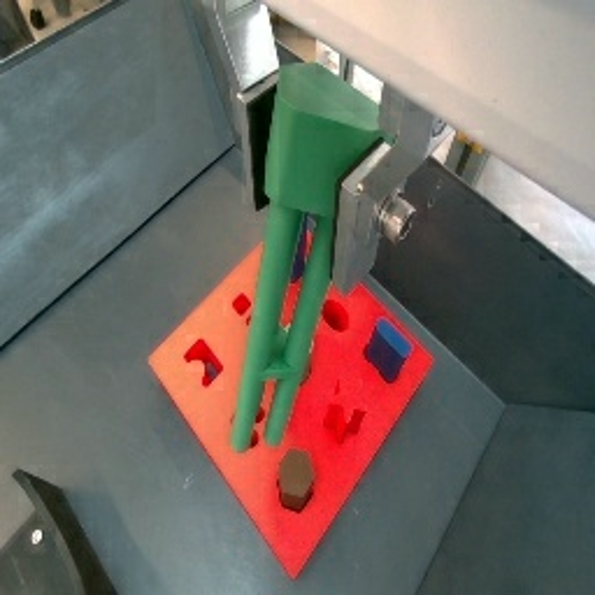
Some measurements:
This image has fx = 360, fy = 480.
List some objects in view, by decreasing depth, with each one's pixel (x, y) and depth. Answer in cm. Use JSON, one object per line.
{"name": "red peg board", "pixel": [342, 412], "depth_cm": 33.7}
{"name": "brown hexagonal peg", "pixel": [296, 470], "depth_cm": 31.2}

